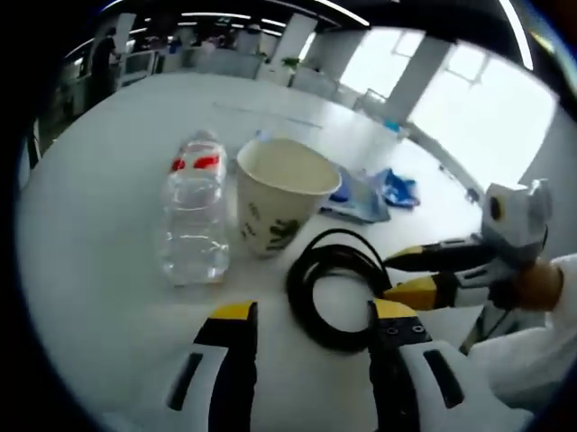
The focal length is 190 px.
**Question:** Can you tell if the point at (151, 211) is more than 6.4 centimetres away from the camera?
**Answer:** Yep

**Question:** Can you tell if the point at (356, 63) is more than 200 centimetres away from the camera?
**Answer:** Yep

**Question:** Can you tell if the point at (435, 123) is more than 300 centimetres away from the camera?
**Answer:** Nope

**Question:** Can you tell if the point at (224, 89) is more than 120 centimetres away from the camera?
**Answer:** Nope

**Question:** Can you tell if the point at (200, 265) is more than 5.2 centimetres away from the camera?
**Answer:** Yep

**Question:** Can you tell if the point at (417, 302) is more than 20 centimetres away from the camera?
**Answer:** Nope

